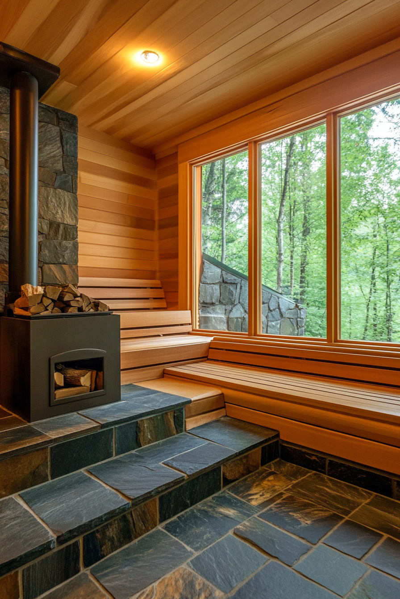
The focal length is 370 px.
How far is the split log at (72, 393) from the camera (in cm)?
217.2
